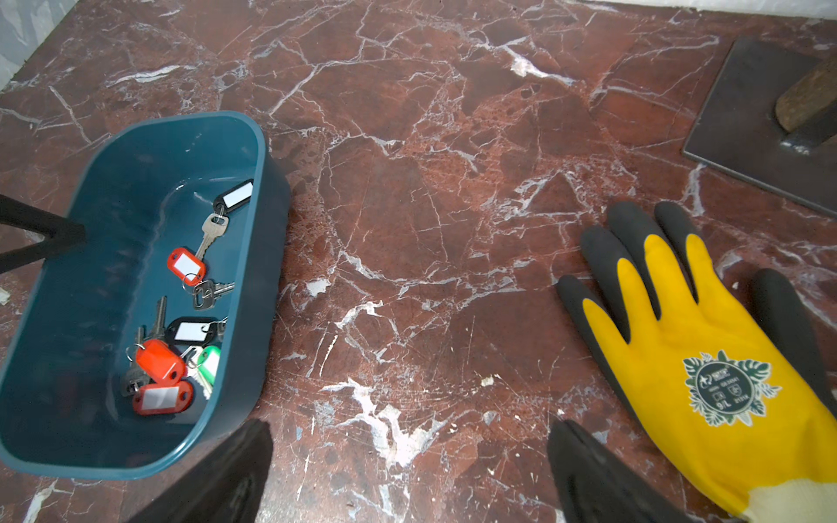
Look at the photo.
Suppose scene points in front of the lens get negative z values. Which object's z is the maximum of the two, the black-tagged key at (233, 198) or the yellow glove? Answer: The yellow glove.
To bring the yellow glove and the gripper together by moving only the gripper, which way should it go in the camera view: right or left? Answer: Right.
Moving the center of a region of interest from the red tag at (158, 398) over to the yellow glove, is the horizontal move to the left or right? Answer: Right.
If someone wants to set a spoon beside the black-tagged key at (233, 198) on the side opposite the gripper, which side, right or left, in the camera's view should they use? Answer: Left.
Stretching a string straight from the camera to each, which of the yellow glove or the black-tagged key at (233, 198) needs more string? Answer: The black-tagged key.
